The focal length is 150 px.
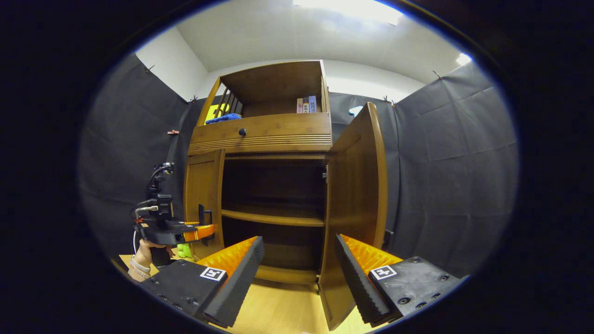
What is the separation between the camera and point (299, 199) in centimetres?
75.1

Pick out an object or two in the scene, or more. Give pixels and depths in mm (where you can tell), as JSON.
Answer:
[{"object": "bright light", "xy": [348, 7]}, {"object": "blue cloth", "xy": [222, 118], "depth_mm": 551}, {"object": "dark knob", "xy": [242, 132], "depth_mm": 458}]

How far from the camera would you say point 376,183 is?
12.8 cm

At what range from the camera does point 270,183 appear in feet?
2.57

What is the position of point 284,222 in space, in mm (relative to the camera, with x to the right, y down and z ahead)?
(-40, 177, 415)

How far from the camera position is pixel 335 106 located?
104.3cm

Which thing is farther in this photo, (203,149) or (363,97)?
(363,97)

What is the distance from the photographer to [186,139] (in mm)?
936

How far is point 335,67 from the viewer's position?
1398 mm

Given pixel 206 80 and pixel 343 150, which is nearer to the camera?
pixel 343 150

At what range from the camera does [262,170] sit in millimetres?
803

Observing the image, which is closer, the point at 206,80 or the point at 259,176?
the point at 259,176

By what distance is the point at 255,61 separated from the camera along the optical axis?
4.912 feet

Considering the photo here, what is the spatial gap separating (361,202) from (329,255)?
0.848 ft

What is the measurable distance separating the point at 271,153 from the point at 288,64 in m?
0.57

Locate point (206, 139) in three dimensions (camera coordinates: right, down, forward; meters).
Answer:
(-0.362, -0.139, 0.495)

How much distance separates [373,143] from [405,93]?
6.462ft

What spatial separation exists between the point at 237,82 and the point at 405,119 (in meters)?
1.22
